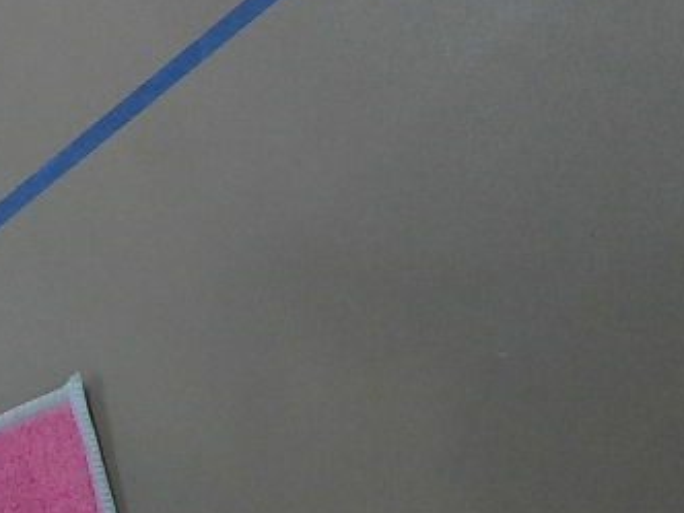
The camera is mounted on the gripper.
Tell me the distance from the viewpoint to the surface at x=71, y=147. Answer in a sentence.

From where the picture was taken, the surface at x=71, y=147 is about 38.7 cm away.

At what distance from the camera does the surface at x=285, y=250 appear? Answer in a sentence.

The distance between the lens and the surface at x=285, y=250 is 33.9 cm.

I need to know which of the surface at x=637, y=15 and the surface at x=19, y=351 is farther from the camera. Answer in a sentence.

From the camera's viewpoint, the farther of the surface at x=637, y=15 and the surface at x=19, y=351 is the surface at x=19, y=351.

